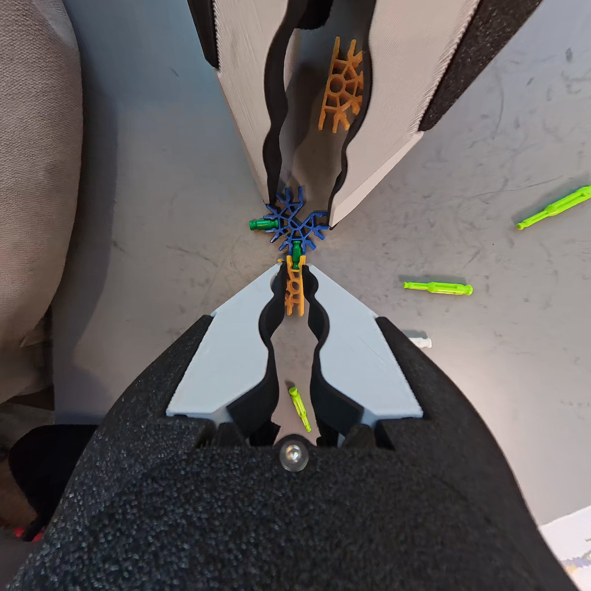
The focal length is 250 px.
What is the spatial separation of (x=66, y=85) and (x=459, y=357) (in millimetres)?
262

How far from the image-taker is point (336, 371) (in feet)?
0.25

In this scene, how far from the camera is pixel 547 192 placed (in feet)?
0.44

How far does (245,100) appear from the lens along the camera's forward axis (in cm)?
9.5

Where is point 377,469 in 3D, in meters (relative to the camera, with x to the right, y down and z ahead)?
(0.016, 0.034, 0.050)

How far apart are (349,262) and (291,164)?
6.6cm

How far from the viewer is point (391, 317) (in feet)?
0.53

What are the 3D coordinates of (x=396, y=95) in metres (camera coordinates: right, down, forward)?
(0.032, -0.063, 0.079)

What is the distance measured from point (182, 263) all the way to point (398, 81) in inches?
5.79

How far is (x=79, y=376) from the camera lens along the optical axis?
0.21 m

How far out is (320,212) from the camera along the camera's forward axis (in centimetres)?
14.3

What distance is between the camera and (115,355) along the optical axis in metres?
0.20

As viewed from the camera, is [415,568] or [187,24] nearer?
[415,568]

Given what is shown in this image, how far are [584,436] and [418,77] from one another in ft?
0.79

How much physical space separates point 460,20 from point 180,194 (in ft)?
0.47

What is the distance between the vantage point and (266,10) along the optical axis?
73 mm

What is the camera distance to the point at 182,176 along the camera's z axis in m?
0.15

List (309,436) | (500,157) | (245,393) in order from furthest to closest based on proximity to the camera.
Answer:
(309,436), (500,157), (245,393)

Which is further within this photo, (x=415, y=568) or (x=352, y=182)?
(x=352, y=182)

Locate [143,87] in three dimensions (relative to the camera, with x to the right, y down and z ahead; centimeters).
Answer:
(-8.4, -11.5, 13.9)

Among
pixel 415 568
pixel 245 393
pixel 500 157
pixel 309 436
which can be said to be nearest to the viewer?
pixel 415 568

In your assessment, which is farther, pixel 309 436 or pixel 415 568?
pixel 309 436

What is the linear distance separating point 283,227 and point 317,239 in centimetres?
2.2
